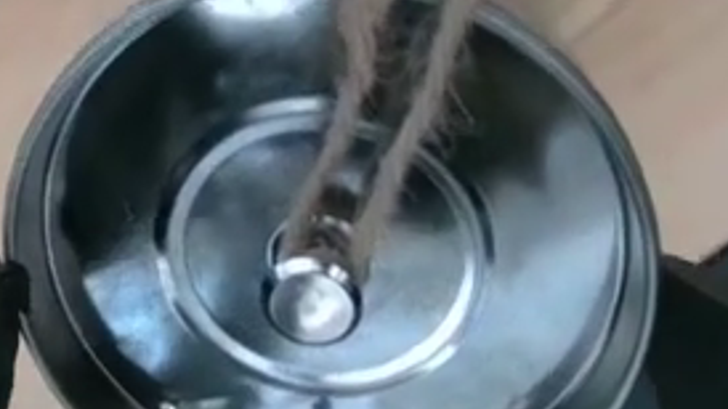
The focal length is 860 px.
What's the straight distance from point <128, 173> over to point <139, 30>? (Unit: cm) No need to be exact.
2 centimeters.
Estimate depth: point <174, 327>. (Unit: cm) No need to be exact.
11 centimeters.
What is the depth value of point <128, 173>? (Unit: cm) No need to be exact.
11 centimeters.
